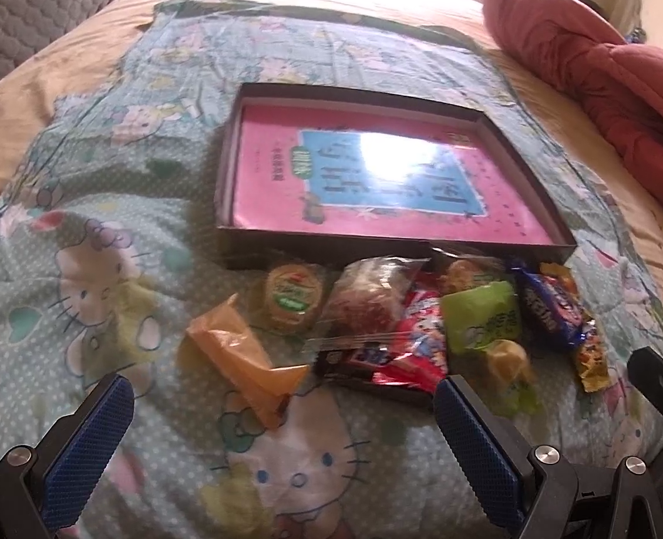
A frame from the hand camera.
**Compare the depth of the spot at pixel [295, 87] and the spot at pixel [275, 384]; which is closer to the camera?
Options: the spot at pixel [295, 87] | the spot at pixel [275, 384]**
the spot at pixel [275, 384]

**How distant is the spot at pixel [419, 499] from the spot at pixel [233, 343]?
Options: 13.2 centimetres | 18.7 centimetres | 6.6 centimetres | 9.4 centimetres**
13.2 centimetres

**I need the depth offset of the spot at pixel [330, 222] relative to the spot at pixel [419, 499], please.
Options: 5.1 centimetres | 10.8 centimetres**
10.8 centimetres

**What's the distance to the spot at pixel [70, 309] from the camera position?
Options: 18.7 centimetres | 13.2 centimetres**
18.7 centimetres

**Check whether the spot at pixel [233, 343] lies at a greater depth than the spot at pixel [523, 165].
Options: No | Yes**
No

